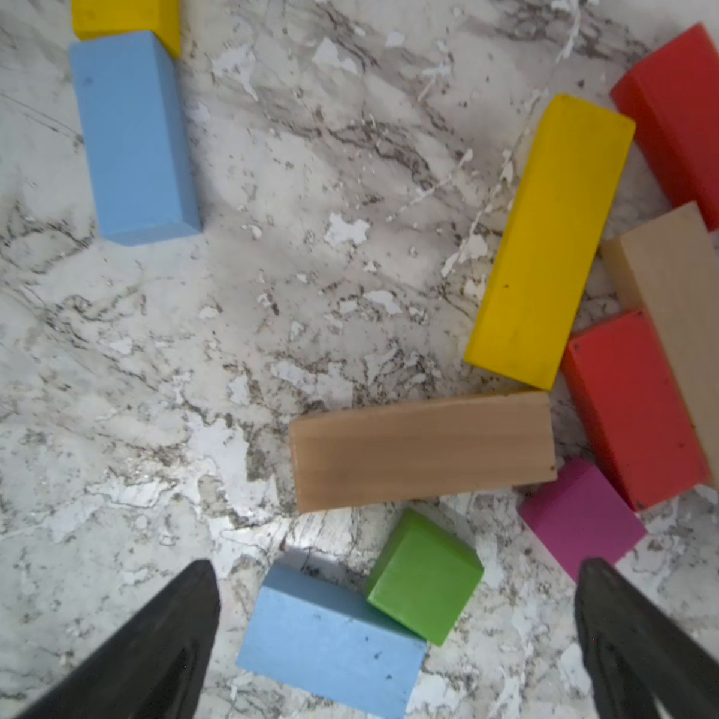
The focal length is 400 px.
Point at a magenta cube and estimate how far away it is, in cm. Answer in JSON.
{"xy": [580, 517], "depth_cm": 13.9}
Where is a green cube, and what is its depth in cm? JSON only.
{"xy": [424, 576], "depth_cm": 13.9}
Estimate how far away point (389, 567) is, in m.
0.138
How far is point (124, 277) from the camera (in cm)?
15.0
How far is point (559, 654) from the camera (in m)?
0.155
